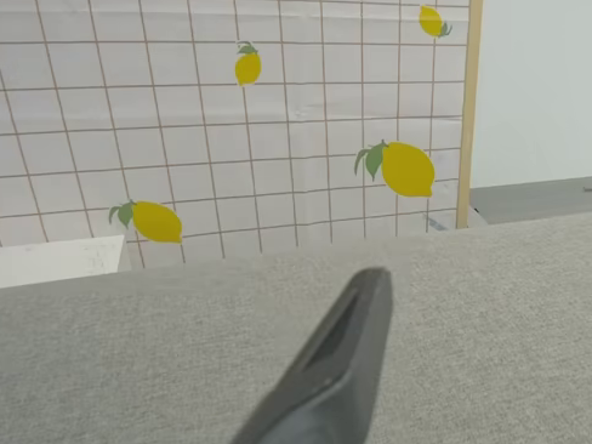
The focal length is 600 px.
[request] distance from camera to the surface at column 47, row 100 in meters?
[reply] 0.760 meters
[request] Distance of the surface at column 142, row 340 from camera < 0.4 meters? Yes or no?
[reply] yes
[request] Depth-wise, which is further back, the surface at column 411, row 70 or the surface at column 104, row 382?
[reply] the surface at column 411, row 70
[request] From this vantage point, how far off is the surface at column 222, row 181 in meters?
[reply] 0.825 meters
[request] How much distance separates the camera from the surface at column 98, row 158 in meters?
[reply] 0.795 meters
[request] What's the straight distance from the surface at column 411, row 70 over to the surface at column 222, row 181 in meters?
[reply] 0.285 meters
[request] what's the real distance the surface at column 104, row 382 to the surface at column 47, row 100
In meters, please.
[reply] 0.575 meters
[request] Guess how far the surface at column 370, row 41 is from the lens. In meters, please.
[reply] 0.766 meters
